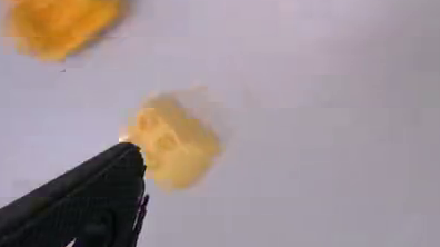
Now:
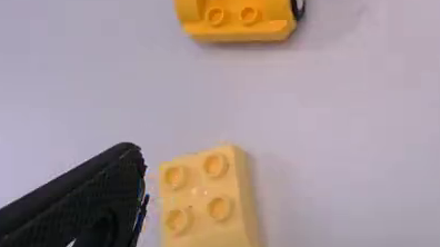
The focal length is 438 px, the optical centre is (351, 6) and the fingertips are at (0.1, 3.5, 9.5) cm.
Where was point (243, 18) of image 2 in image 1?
[81, 22]
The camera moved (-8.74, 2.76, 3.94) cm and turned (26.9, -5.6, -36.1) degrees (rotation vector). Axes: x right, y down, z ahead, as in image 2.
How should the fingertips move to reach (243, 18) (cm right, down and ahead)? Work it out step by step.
In image 1: (81, 22)
Lens distortion: small
Without the rotation = (81, 22) rotated by (-26.9, 5.6, 36.1) degrees = (105, 67)
Shift in x = 105 - 243 = -138 px
Pixels from centre = 105 - 351 = -246 px
Depth = (focal length * move right - pixels from centre * move ahead) / shift = (438 * (-8.74) - (-246) * 3.94) / (-138) = (-3828.12 - (-969.24)) / (-138) = -2858.88 / (-138) = 20.7 cm
Right of the camera = (x - centre x) * depth / focal length = (243 - 351) * 20.7 / 438 = -5.1 cm
Down from the camera = (y - centre y) * depth / focal length = (18 - 6) * 20.7 / 438 = 0.6 cm
Offset = (right, down, depth) - fingertips = (-5.1, 0.6, 20.7) - (0.1, 3.5, 9.5) = (-5.2, -2.9, 11.2) cm
Would closing now pinch that exact spot? no
